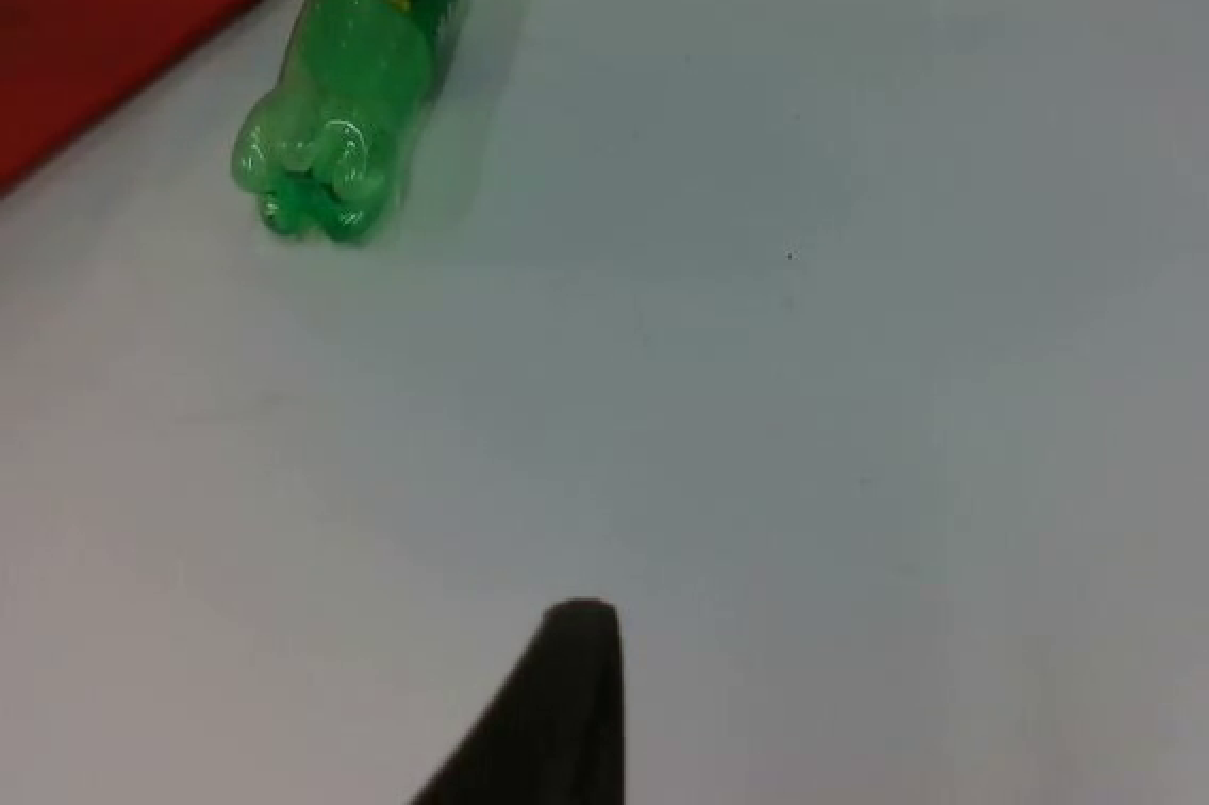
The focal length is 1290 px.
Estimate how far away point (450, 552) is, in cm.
43.9
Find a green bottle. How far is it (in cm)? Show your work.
Position in the image: (324, 145)
Edge pixels: (300, 14), (437, 82)
Size in pixels = √((437 − 300)² + (82 − 14)²) = 153 px
Physical size ≈ 6.2 cm
Depth = focal length × physical size / size in pixels = 1290 × 6.2 / 153 = 52.3 cm
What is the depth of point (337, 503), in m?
0.452
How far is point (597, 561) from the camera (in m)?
0.436
